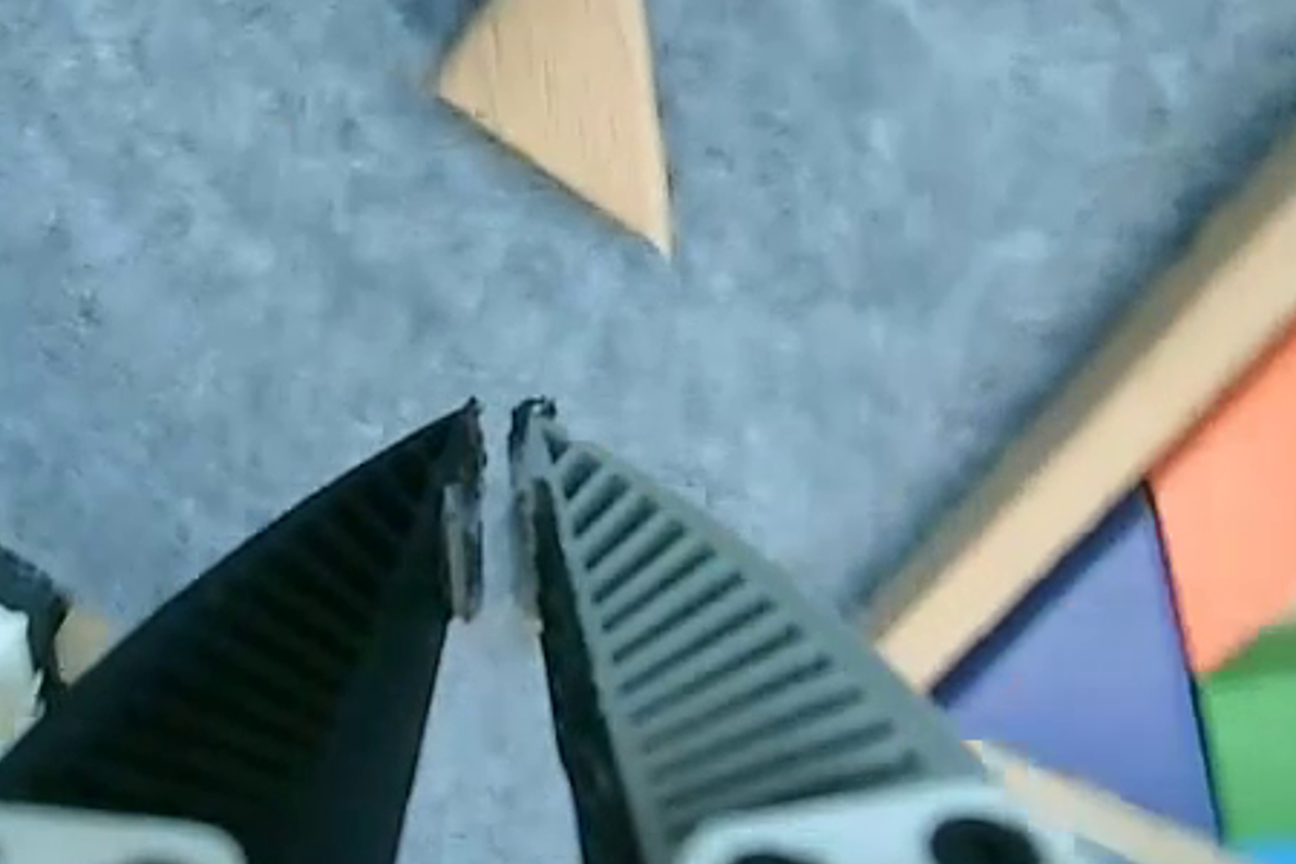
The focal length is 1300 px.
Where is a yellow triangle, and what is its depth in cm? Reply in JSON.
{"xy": [551, 70], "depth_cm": 14.6}
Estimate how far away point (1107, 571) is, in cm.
17.1
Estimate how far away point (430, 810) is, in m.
0.219
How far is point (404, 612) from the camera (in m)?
0.110
